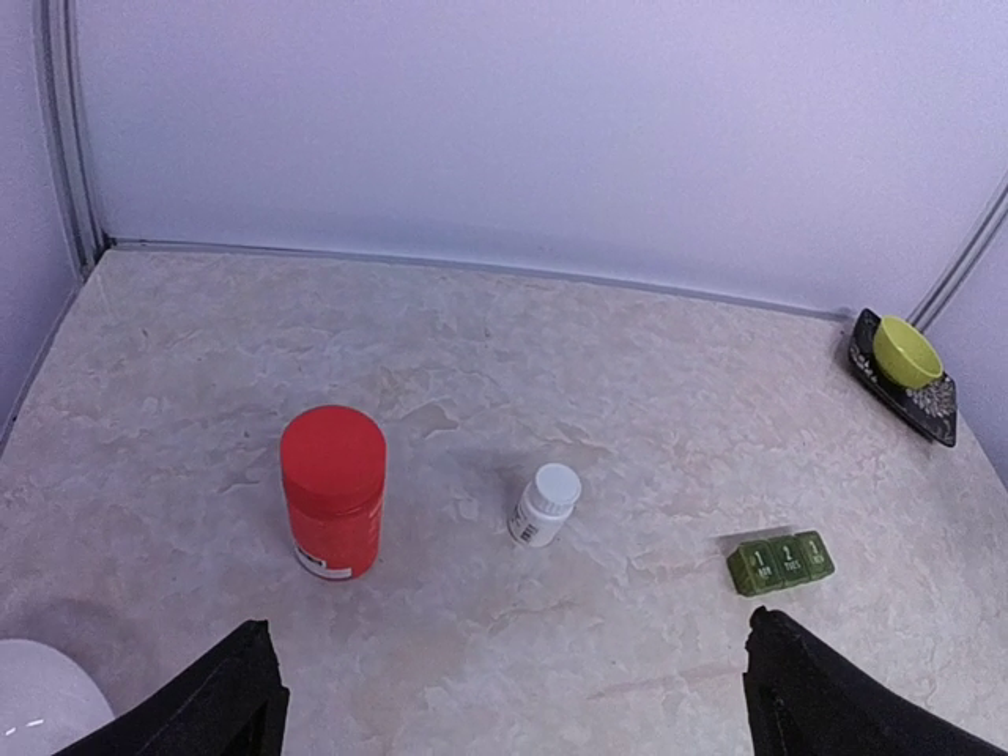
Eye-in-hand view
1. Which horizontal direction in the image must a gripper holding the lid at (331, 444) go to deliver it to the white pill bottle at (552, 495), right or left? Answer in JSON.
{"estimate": "right"}
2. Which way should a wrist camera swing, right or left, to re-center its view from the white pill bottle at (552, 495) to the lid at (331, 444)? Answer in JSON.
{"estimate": "left"}
